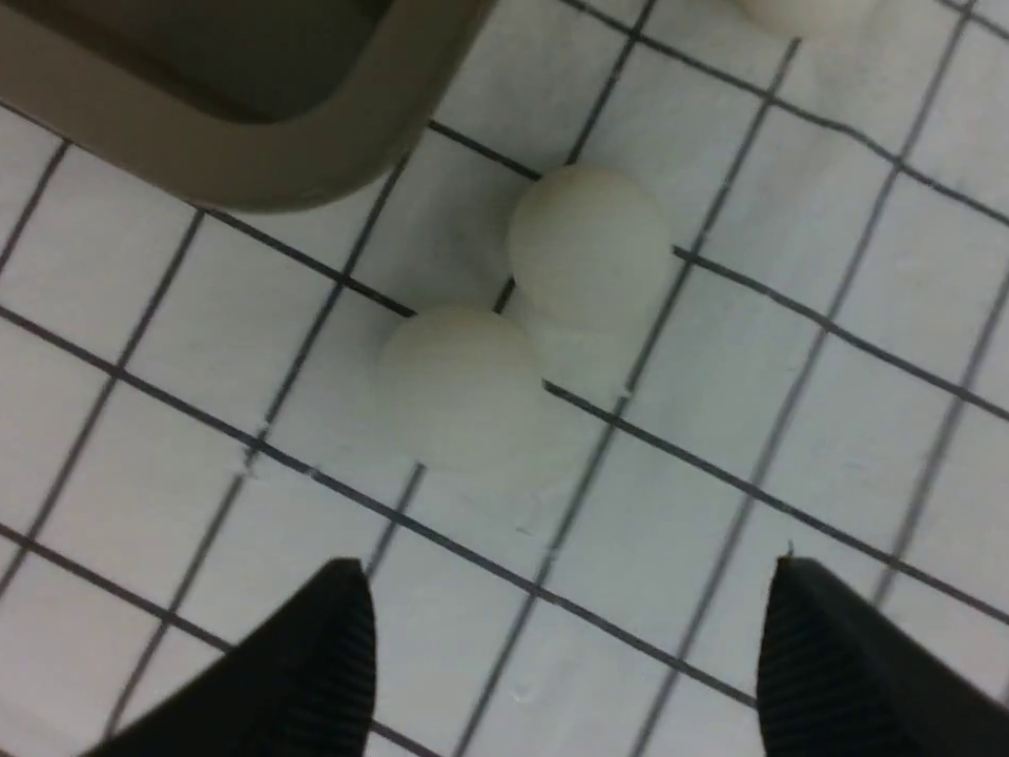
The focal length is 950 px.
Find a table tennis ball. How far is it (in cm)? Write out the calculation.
Pixel: (590, 240)
Edges: (514, 210), (665, 286)
Apparent size = √((665 − 514)² + (286 − 210)²) = 169 px
Real size ≈ 4.7 cm
Distance from the camera = focal length × real size ÷ apparent size = 950 × 4.7 ÷ 169 = 26.4 cm
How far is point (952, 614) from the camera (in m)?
0.26
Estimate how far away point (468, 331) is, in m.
0.24
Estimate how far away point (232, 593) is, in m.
0.25
